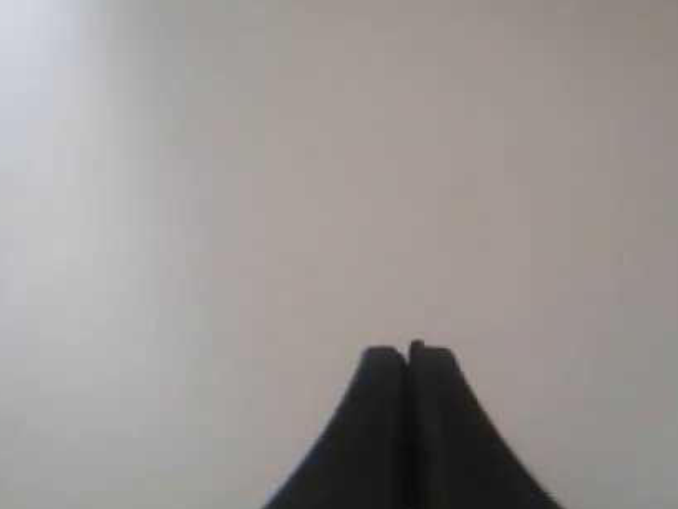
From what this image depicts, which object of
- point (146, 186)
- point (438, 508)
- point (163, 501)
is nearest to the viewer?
point (438, 508)

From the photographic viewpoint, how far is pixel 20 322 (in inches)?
10.21

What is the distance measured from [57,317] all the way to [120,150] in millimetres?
80

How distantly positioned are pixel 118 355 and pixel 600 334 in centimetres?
15.0

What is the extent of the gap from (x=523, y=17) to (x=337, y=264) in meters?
0.20

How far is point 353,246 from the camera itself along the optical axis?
0.29 m

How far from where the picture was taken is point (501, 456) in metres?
0.09

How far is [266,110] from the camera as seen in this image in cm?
33.7

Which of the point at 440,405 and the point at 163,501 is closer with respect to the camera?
the point at 440,405

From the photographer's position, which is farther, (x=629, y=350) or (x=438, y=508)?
(x=629, y=350)

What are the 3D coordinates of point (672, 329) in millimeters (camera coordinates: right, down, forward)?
(109, 25, 265)

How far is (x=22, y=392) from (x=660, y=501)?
0.588ft

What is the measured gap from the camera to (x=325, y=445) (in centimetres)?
9.1

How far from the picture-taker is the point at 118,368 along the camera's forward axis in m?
0.25

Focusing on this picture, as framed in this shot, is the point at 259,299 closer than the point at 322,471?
No

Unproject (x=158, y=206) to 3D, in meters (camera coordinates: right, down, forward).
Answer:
(-0.064, -0.017, 0.296)

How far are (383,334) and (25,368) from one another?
0.345 ft

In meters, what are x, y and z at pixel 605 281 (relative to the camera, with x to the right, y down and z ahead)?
(0.092, 0.009, 0.279)

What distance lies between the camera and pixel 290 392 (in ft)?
0.80

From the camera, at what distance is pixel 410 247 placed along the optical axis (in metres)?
0.29

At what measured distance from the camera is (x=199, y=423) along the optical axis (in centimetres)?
23.7

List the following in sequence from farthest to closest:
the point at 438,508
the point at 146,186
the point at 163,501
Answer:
the point at 146,186
the point at 163,501
the point at 438,508

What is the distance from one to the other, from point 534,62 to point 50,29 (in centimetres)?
22.1
